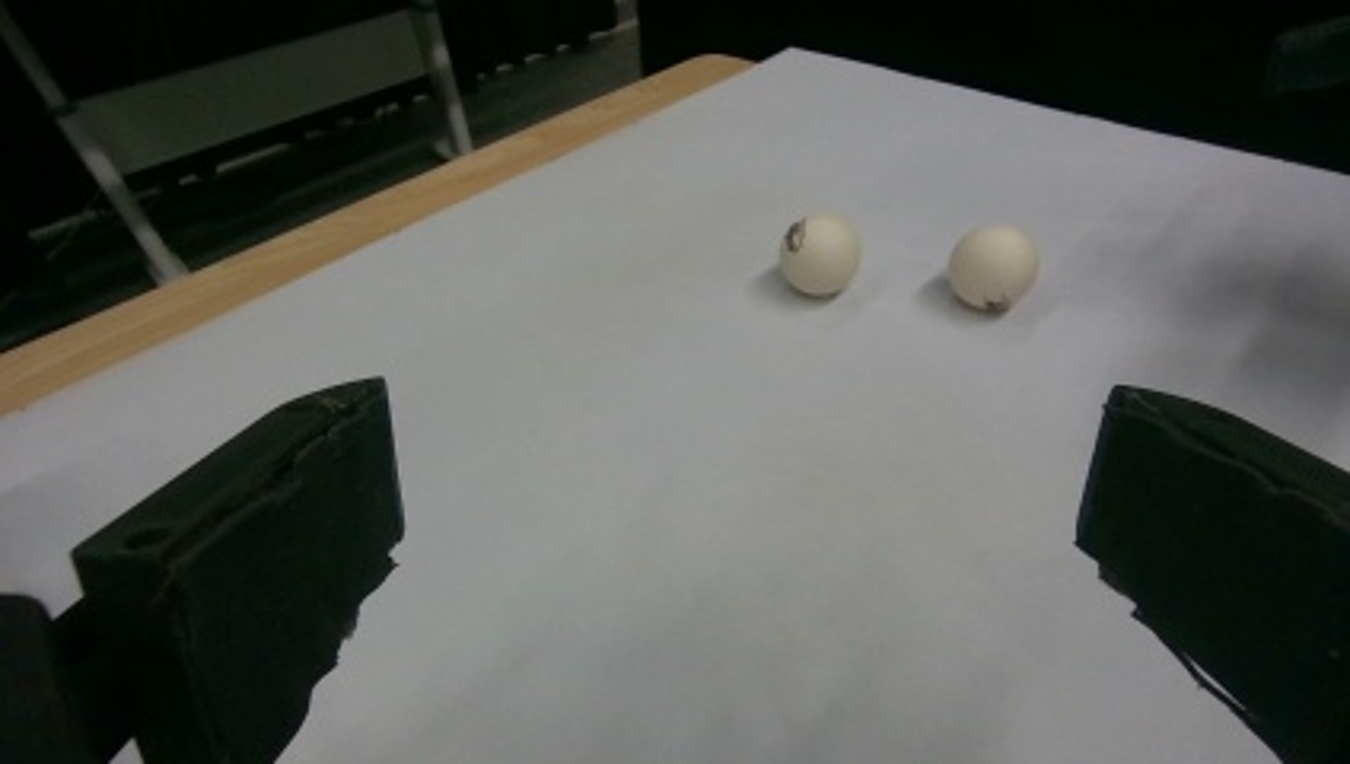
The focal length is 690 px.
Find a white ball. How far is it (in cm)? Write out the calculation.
Location: (823, 246)
Opposite edges: (781, 254), (861, 254)
Apparent size = 861 − 781 = 80 px
Physical size ≈ 3.9 cm
Depth = focal length × physical size / apparent size = 690 × 3.9 / 80 = 33.6 cm
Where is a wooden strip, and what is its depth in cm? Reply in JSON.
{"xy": [78, 351], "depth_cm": 38.5}
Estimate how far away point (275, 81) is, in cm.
156.6
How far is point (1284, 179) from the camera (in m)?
0.41
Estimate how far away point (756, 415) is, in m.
0.29
